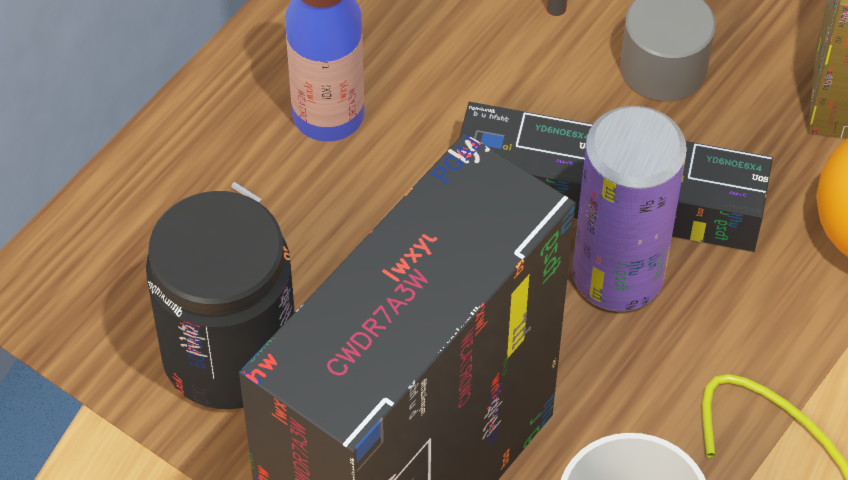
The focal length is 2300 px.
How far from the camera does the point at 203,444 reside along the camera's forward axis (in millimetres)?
1267

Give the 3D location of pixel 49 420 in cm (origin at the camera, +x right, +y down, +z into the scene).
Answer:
(-33.0, 15.9, 202.5)

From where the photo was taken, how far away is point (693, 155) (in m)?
1.327

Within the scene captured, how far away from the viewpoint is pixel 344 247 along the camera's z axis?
133.7cm

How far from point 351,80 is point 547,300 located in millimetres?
248

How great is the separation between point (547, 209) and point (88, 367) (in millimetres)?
329

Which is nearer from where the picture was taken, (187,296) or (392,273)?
(392,273)

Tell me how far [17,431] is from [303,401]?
1031 millimetres

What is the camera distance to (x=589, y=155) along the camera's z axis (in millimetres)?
1214

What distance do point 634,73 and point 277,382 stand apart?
42.6 cm

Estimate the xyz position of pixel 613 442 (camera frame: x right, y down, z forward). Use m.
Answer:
(0.096, 0.102, 1.161)

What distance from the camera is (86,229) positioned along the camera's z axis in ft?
4.407

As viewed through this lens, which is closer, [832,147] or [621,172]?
[621,172]

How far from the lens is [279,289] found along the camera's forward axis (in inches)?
47.56

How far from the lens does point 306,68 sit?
132.1 centimetres

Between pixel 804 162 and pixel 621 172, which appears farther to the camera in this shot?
pixel 804 162

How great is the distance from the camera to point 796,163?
53.97 inches
